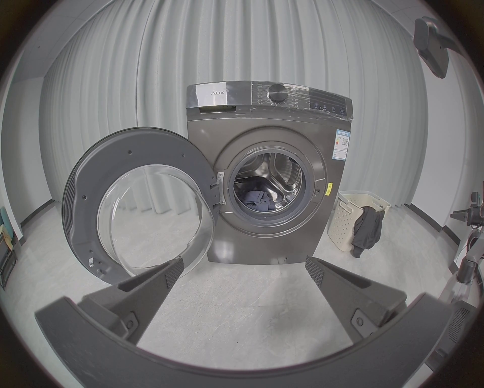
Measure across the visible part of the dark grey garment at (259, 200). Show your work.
Real size ≈ 10.8 cm
Opposite edges: (259, 190), (259, 211)
Size in the image = 211 − 190 = 21 px
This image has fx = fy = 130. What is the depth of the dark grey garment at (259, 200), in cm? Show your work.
Distance = focal length × real size ÷ size in the image = 130 × 10.8 ÷ 21 = 66.9 cm
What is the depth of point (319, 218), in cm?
52.7
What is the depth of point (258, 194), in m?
0.66
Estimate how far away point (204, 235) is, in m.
0.37
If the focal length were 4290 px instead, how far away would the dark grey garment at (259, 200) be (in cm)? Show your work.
Distance = focal length × real size ÷ size in the image = 4290 × 10.8 ÷ 21 = 2206.3 cm
